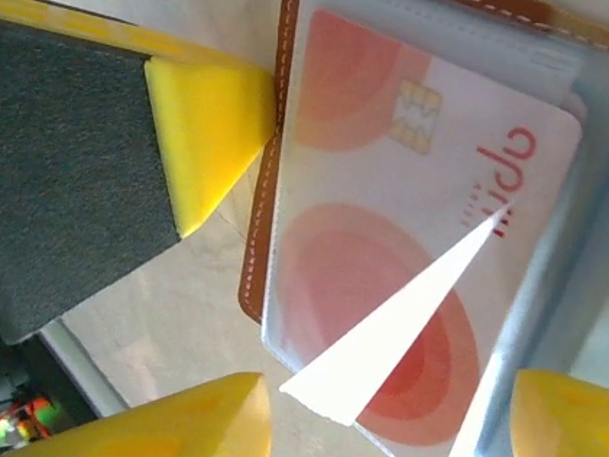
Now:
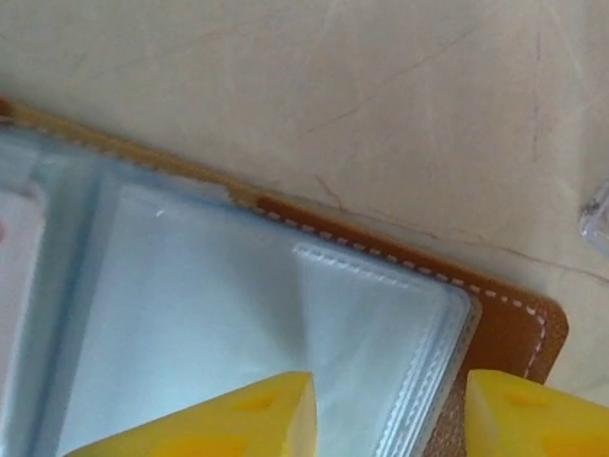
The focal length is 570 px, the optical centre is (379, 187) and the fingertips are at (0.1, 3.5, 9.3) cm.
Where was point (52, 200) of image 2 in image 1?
[590, 116]
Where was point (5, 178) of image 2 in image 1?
[544, 89]
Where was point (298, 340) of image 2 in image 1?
out of view
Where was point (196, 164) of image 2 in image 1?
out of view
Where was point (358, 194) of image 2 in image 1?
out of view
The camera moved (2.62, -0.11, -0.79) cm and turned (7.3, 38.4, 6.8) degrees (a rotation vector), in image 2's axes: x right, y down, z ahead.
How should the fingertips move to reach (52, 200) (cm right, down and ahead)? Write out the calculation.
Same point in image 1: (590, 116)
Lens distortion: small
Corrected for the turn = (590, 116) rotated by (-7.3, -38.4, -6.8) degrees = (188, 191)
Disparity in x = 188 − 52 = 136 px
Pixels from centre = 188 − 379 = -191 px
Depth = (focal length × move right − pixels from centre × move ahead) / disparity = (570 × 2.62 − (-191) × (-0.79)) / 136 = (1493.4 − 150.89) / 136 = 1342.51 / 136 = 9.9 cm
Right of the camera = (x − centre x) × depth / focal length = (52 − 379) × 9.9 / 570 = -5.7 cm
Down from the camera = (y − centre y) × depth / focal length = (200 − 187) × 9.9 / 570 = 0.2 cm
Offset = (right, down, depth) − fingertips = (-5.7, 0.2, 9.9) − (0.1, 3.5, 9.3) = (-5.8, -3.3, 0.6) cm
Between the fingers? no
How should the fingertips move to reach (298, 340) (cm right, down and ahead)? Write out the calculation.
Same point in image 1: out of view, so can't triangulate
Estimated depth ≈ 10.0 cm
Right of the camera = (x − centre x) × depth / focal length = (298 − 379) × 10.0 / 570 = -1.4 cm
Down from the camera = (y − centre y) × depth / focal length = (340 − 187) × 10.0 / 570 = 2.7 cm
Offset = (right, down, depth) − fingertips = (-1.4, 2.7, 10.0) − (0.1, 3.5, 9.3) = (-1.5, -0.8, 0.7) cm
Between the fingers? maybe
